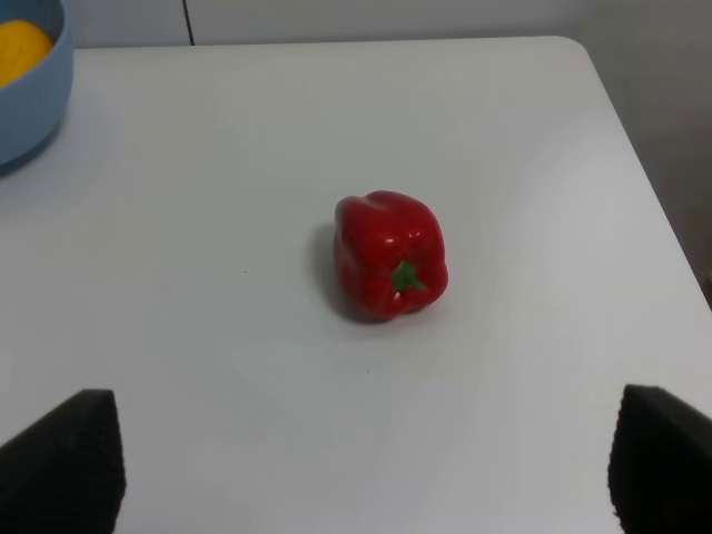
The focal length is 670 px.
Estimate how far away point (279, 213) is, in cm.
52.3
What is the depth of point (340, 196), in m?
0.535
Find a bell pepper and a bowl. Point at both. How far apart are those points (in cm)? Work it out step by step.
Bell pepper: at (388, 254), depth ≈ 41.8 cm
Bowl: at (32, 106), depth ≈ 48.9 cm
Offset in the image plane ≈ 27.6 cm
Depth offset = 48.9 - 41.8 = 7.1 cm
Straight-line distance = √(offset in the image plane² + depth offset²) = √(27.6² + 7.1²) = 28.5 cm
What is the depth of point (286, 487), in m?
0.383
